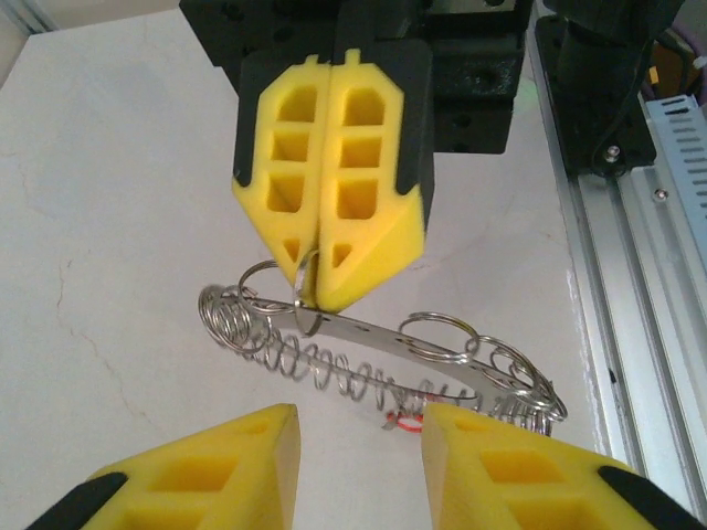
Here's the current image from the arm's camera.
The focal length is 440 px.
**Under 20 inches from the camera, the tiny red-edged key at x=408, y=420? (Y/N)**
Y.

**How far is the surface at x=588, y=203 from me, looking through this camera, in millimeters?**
The camera is 359 millimeters from the surface at x=588, y=203.

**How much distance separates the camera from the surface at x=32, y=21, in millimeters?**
Depth: 683 millimeters.

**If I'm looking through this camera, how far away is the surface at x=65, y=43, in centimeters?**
Maybe 62.9 centimeters.

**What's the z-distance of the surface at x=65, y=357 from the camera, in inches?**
I'd estimate 15.5 inches.

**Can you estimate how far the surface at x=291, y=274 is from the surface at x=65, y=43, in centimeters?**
Close to 73.2 centimeters.

